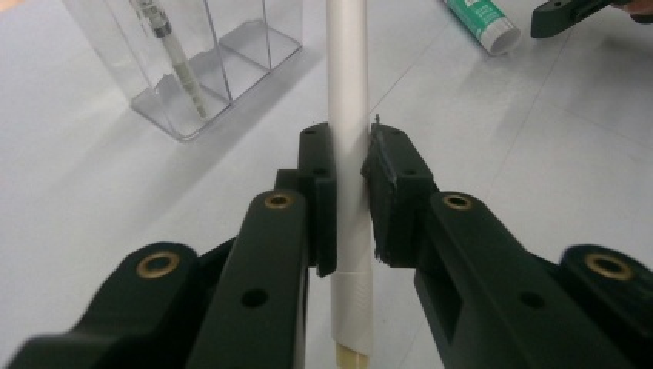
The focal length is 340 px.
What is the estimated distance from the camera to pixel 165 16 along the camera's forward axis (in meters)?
0.15

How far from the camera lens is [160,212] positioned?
18.7cm

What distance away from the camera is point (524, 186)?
0.679 feet

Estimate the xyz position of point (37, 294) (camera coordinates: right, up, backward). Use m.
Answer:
(-0.141, -0.054, -0.162)

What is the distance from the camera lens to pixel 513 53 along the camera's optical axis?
277mm

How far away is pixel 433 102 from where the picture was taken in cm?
24.2

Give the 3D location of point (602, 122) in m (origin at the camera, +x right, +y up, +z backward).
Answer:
(0.199, 0.045, -0.239)

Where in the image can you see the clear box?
(191, 69)

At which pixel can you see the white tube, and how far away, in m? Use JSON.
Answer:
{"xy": [345, 93], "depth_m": 0.098}

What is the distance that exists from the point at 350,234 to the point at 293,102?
160 mm

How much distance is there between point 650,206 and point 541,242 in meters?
0.08

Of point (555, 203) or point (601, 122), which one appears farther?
point (601, 122)

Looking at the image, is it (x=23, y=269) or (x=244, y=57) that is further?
(x=244, y=57)

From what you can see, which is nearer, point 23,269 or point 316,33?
point 23,269

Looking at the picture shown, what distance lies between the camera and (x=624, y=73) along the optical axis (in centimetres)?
27.0

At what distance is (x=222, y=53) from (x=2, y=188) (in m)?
0.15

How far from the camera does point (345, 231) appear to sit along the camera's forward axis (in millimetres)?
97

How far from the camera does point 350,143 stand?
0.10 metres
